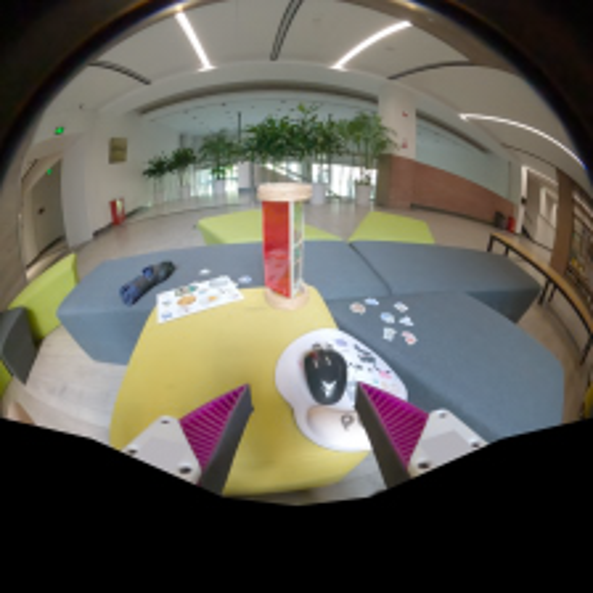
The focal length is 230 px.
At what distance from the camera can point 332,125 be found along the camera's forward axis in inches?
135.08

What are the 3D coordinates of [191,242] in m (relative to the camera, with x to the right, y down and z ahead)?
(-1.171, -0.600, 2.353)

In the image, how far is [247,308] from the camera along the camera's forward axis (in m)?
0.513

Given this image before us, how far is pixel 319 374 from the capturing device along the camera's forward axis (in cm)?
32.1

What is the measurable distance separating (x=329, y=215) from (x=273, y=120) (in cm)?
209.1

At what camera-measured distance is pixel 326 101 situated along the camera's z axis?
15.507 feet

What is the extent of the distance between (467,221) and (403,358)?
6.385 metres

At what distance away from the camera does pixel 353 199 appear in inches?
187.88

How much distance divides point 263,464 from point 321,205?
14.432ft

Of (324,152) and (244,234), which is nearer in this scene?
(244,234)

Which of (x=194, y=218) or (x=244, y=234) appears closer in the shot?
(x=244, y=234)

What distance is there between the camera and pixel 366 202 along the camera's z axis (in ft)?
14.659

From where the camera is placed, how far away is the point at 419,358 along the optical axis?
440 mm

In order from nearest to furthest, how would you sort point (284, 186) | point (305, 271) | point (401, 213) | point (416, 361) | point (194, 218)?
1. point (284, 186)
2. point (416, 361)
3. point (305, 271)
4. point (194, 218)
5. point (401, 213)

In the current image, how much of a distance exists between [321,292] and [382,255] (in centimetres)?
42.8

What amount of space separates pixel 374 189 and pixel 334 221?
2.345 metres

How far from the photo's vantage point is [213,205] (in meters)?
4.270

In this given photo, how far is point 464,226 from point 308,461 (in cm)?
552.0

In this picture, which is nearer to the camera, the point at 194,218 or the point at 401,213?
the point at 194,218

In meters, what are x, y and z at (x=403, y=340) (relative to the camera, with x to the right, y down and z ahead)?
(0.246, 0.102, 0.487)

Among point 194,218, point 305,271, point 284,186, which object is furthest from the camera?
point 194,218

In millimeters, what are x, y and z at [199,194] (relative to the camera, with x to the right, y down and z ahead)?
(-2683, -2803, 5570)

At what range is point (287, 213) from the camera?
0.407 meters
